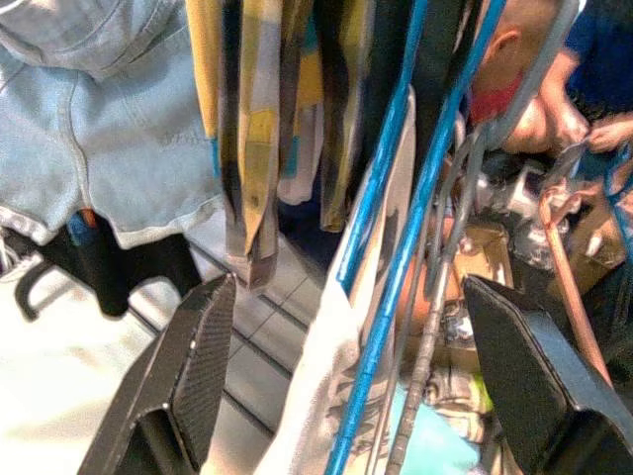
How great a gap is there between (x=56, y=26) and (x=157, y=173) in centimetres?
17.0

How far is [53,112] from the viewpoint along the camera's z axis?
0.38m

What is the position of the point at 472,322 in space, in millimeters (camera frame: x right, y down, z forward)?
(44, 25, 110)

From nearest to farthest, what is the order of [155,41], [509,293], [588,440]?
1. [588,440]
2. [509,293]
3. [155,41]

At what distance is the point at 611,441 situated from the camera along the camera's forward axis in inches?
2.54

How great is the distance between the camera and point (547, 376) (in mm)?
72

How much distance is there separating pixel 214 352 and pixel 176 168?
393 millimetres

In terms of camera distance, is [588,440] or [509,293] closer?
[588,440]

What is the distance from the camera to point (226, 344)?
98 mm

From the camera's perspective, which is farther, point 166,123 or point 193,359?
point 166,123

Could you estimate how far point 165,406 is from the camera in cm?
6.8

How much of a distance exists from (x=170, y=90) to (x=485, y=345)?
0.38 m

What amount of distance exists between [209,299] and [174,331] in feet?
0.04

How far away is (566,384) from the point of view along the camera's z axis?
0.07 meters

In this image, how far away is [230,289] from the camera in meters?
0.11

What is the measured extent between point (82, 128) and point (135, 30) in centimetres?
11.1

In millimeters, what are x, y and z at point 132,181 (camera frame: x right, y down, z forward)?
(-203, -55, 448)

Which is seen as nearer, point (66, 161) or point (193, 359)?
point (193, 359)

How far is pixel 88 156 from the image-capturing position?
420 millimetres

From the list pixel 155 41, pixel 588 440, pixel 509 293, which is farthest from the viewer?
pixel 155 41

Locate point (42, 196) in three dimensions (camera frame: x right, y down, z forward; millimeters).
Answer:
(-304, -38, 449)

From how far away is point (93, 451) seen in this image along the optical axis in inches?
2.47
